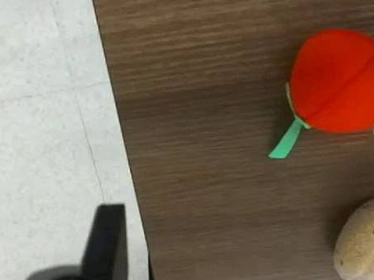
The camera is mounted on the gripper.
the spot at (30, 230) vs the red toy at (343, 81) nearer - the red toy at (343, 81)
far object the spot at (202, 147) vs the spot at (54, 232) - the spot at (54, 232)
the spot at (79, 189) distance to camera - 119.5 cm
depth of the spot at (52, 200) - 120.2 cm
